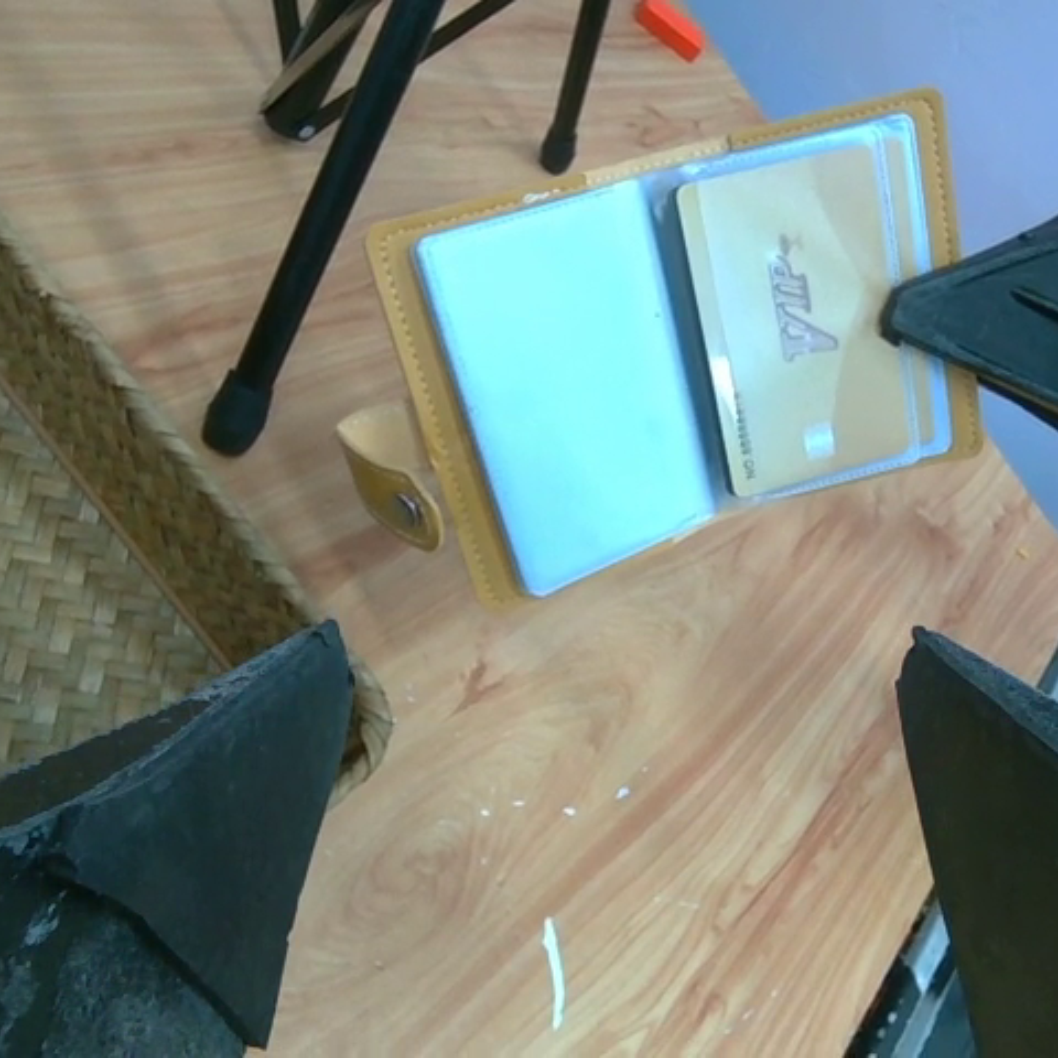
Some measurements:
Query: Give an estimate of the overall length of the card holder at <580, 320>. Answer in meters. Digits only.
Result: 0.149
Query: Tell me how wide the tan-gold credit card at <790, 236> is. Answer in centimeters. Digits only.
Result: 5.1
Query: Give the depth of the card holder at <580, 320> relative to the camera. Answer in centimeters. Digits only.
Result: 24.3
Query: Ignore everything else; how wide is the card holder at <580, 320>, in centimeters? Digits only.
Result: 9.9
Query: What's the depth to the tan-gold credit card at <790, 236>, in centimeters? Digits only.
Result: 25.1
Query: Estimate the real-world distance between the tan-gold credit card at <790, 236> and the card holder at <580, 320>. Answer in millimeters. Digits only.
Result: 60
